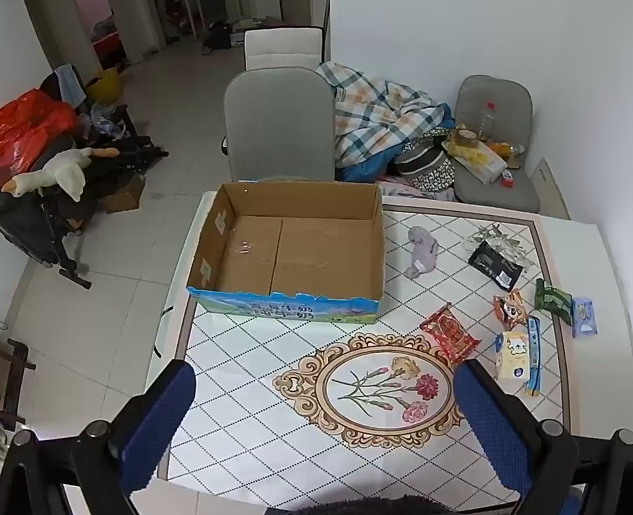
Would you say pixel column 98, row 98 lies more than 5 meters from where the camera is? Reply YES or NO.
NO
How far off is pixel column 283, row 61 from pixel column 119, row 195?
approx. 1.23 meters
How much distance separates the camera from pixel column 535, row 106?
approx. 1.03 meters
Find the depth of pixel column 386, row 300.
approx. 0.58 meters
